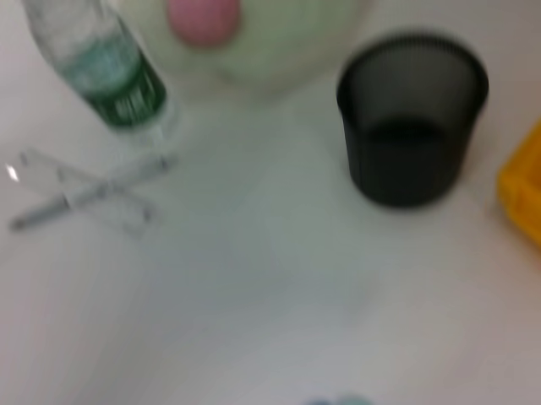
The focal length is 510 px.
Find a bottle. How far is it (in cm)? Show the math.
Pixel: (81, 37)
Endpoints: (71, 86), (134, 39)
Apparent size = √((134 - 71)² + (86 - 39)²) = 79 px
Actual size ≈ 5.5 cm
Depth = focal length × actual size / apparent size = 510 × 5.5 / 79 = 35.5 cm
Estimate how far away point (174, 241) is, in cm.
39.7
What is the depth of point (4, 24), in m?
0.552
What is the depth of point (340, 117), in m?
0.417
